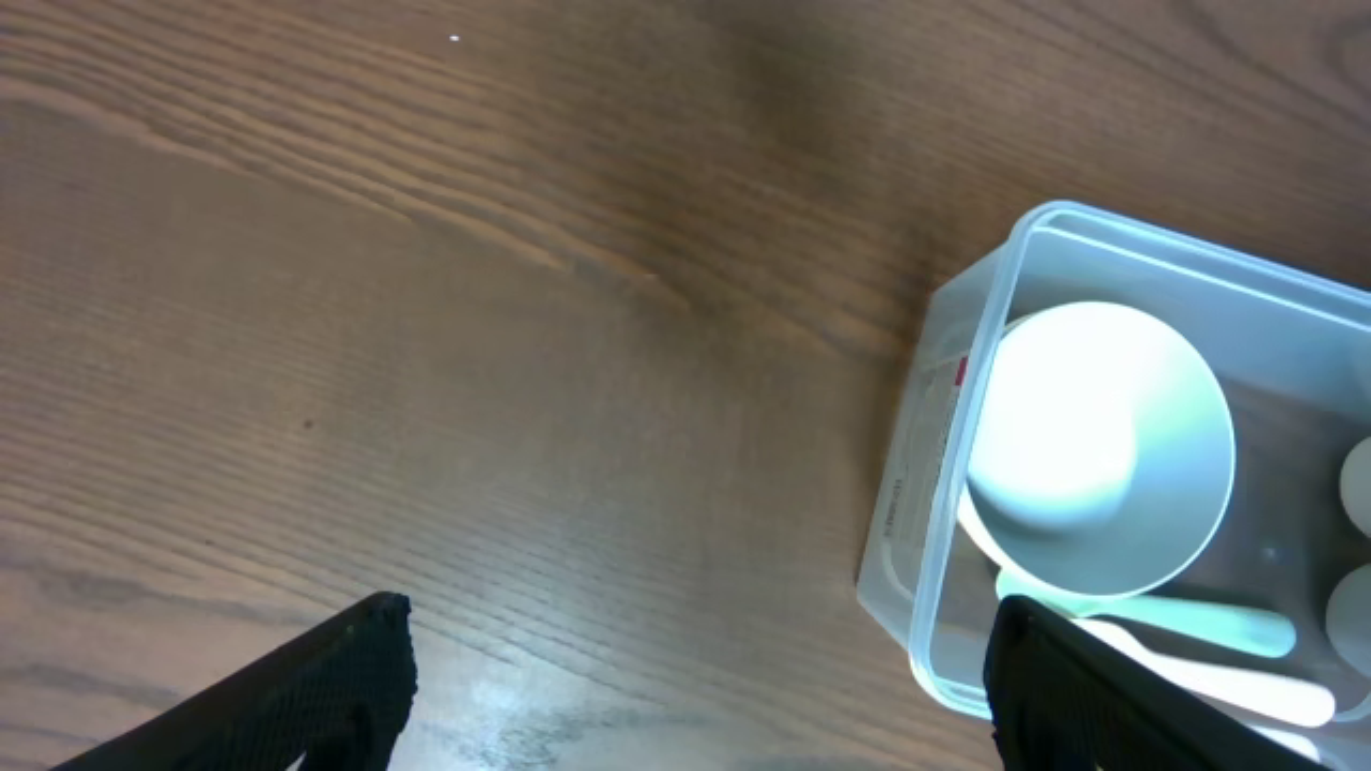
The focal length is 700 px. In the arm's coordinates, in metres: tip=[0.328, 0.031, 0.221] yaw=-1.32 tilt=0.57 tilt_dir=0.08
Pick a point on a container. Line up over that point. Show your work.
Container: pixel (1273, 322)
Where the gripper would land: (634, 508)
Error right in the image ~ 0.259 m
Error up in the image ~ 0.081 m
Image right, in the arm's axes = (cos(yaw), sin(yaw)) = (cos(-1.32), sin(-1.32)) = (0.248, -0.969)
Image up, in the arm's axes = (-sin(yaw), cos(yaw)) = (0.969, 0.248)
Move = error right * image right + error up * image up = 0.259 * (0.248, -0.969) + 0.081 * (0.969, 0.248) = (0.143, -0.231) m
Goal = tip + move = (0.328, 0.031) + (0.143, -0.231) = (0.471, -0.200) m
Distance to move = sqrt(0.143**2 + (-0.231)**2) = 0.272 m
Lined up before the move (within 0.02 m)? 0.272 >= 0.02, so no
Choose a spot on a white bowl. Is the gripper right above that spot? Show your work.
White bowl: pixel (1102, 450)
Where the gripper would land: (634, 508)
Error right in the image ~ 0.216 m
Error up in the image ~ 0.029 m
Image right, in the arm's axes = (cos(yaw), sin(yaw)) = (cos(-1.32), sin(-1.32)) = (0.248, -0.969)
Image up, in the arm's axes = (-sin(yaw), cos(yaw)) = (0.969, 0.248)
Move = error right * image right + error up * image up = 0.216 * (0.248, -0.969) + 0.029 * (0.969, 0.248) = (0.082, -0.202) m
Goal = tip + move = (0.328, 0.031) + (0.082, -0.202) = (0.410, -0.171) m
Distance to move = sqrt(0.082**2 + (-0.202)**2) = 0.218 m
Lined up (within 0.02 m)? 0.218 >= 0.02, so no
